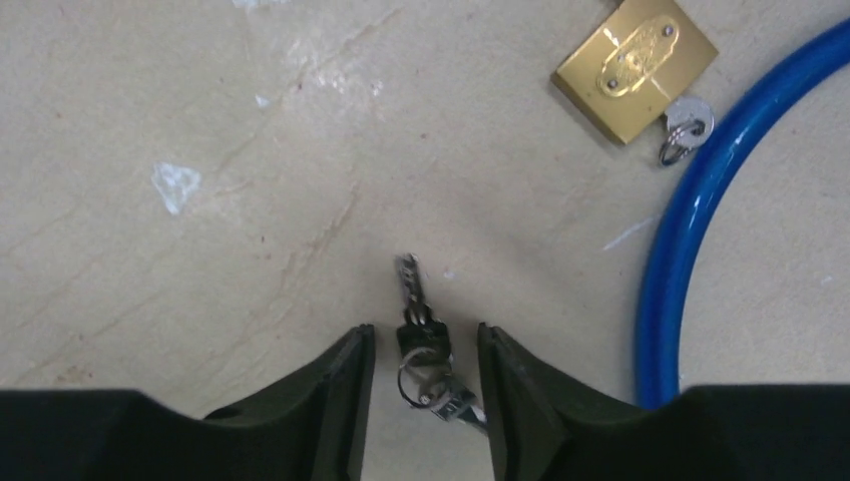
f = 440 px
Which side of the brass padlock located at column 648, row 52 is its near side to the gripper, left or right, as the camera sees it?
Left
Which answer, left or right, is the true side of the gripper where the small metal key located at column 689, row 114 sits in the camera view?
Right
